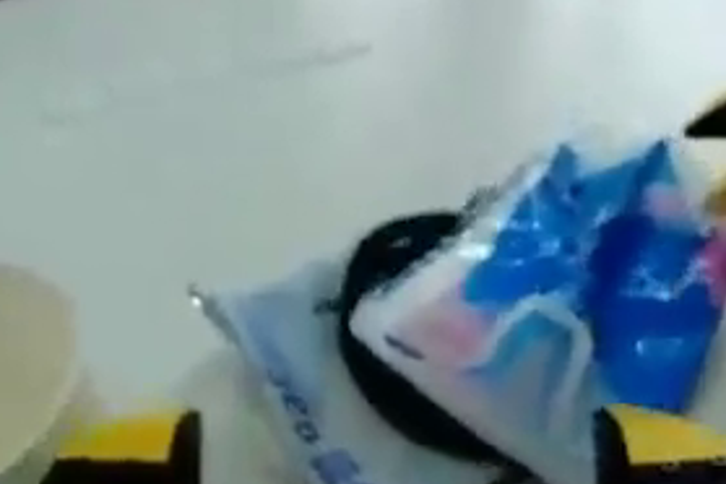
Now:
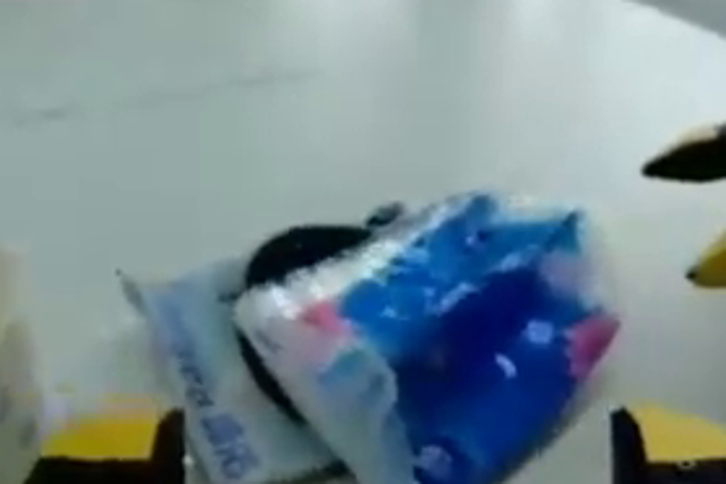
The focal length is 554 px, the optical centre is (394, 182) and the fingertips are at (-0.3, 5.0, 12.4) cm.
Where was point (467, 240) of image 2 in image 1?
[562, 198]
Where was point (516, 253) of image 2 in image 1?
[609, 204]
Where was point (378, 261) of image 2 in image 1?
[486, 238]
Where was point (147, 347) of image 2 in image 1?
[238, 377]
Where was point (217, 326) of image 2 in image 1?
[317, 342]
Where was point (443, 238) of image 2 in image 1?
[541, 197]
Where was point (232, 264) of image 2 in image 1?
[329, 267]
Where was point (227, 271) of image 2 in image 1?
[325, 277]
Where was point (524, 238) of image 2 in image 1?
[613, 183]
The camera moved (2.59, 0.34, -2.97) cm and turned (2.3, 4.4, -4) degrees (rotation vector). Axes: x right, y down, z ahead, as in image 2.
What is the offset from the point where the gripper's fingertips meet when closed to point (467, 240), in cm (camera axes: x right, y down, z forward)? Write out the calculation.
Match in image 1: (562, 198)
Lens distortion: too large to triangulate
Estimated depth ≈ 24.0 cm
Right of the camera = (x - centre x) · depth / focal length = (467 - 394) · 24.0 / 554 = 3.2 cm
Down from the camera = (y - centre y) · depth / focal length = (240 - 182) · 24.0 / 554 = 2.5 cm
From the fingertips = (right, down, depth) - fingertips = (3.2, 2.5, 24.0) - (-0.3, 5.0, 12.4) = (3.5, -2.5, 11.6) cm
Between the fingers? no
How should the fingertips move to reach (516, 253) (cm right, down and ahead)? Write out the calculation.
Match in image 1: (609, 204)
Lens distortion: too large to triangulate
Estimated depth ≈ 22.1 cm
Right of the camera = (x - centre x) · depth / focal length = (516 - 394) · 22.1 / 554 = 4.9 cm
Down from the camera = (y - centre y) · depth / focal length = (253 - 182) · 22.1 / 554 = 2.8 cm
From the fingertips = (right, down, depth) - fingertips = (4.9, 2.8, 22.1) - (-0.3, 5.0, 12.4) = (5.2, -2.2, 9.7) cm
Between the fingers? no
